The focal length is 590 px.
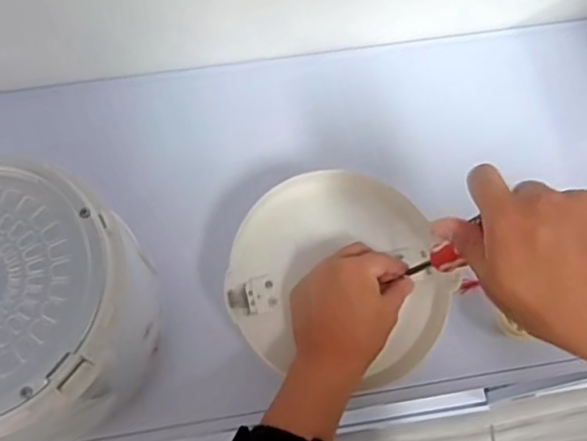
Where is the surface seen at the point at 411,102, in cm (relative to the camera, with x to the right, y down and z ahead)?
(14.4, -14.4, 71.6)

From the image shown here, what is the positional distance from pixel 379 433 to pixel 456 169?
0.97 metres

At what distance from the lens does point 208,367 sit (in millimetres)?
596

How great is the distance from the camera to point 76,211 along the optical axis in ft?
1.35

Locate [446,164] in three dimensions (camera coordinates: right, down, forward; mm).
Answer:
(185, -67, 711)

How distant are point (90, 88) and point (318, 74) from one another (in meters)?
0.26

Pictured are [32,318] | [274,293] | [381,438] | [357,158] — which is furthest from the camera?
[381,438]

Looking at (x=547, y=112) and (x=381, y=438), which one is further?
(x=381, y=438)

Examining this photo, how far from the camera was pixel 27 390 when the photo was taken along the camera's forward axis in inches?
14.55

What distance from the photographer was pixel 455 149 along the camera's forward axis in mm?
715

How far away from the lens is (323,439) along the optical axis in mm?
435

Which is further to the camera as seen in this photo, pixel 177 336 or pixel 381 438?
pixel 381 438

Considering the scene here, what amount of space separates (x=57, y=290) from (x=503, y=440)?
137.9cm

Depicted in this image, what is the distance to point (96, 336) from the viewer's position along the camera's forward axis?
394mm

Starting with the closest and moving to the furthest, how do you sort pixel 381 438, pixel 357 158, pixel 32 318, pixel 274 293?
1. pixel 32 318
2. pixel 274 293
3. pixel 357 158
4. pixel 381 438

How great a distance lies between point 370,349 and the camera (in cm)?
49.4

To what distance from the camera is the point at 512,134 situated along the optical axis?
0.72 m

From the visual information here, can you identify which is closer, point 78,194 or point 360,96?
point 78,194

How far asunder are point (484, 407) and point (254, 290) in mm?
1074

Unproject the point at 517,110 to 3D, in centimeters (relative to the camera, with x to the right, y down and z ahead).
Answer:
(27.6, -13.5, 72.3)

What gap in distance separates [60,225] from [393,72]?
0.46 meters

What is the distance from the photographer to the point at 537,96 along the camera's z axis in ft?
2.37

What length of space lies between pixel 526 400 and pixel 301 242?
3.753 feet
